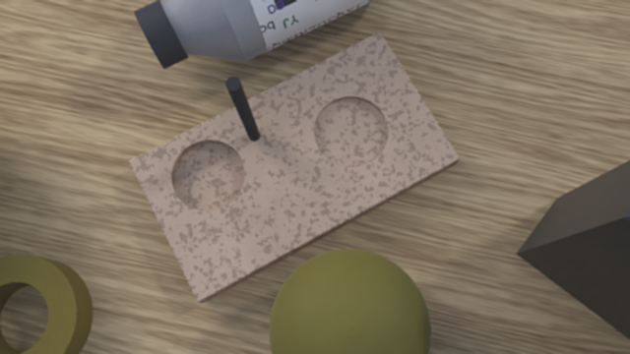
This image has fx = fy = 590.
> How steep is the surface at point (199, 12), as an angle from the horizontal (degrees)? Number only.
41
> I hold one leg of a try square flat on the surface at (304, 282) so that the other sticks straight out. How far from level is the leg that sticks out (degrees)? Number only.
39
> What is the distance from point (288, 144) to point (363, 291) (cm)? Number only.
9.4
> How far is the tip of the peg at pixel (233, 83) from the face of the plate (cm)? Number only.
6.6
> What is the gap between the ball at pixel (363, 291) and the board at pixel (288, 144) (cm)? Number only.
1.5
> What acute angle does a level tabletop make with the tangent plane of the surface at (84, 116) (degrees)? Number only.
0
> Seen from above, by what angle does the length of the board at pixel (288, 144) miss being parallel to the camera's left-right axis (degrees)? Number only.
29
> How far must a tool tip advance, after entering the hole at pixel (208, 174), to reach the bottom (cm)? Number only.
0.6
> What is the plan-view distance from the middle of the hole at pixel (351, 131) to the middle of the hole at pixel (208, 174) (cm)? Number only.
7.2
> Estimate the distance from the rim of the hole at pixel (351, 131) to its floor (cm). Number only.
0.3
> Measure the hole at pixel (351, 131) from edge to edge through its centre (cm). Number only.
3.6
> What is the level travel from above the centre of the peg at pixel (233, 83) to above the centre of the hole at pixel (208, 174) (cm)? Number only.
2.9
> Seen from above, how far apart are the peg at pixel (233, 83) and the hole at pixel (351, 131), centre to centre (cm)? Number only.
4.7
